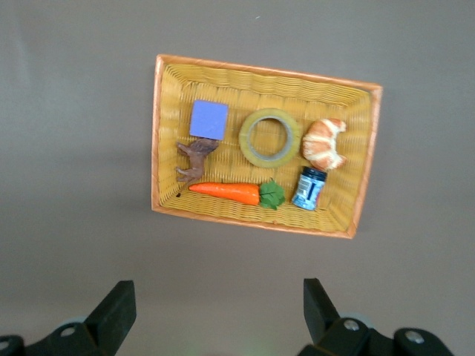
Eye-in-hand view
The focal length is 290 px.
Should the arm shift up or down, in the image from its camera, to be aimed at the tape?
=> up
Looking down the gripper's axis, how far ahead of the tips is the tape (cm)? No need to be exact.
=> 39 cm
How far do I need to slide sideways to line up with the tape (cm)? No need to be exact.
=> right 9 cm
